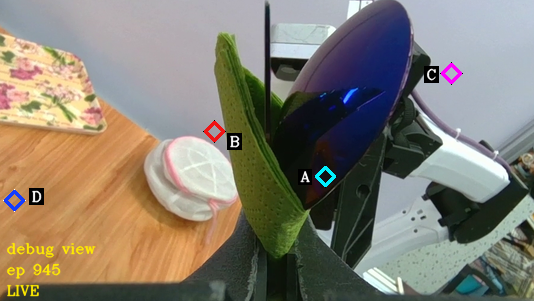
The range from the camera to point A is 4 in.
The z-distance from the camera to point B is 34 in.
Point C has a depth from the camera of 29 in.
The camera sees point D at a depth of 20 in.
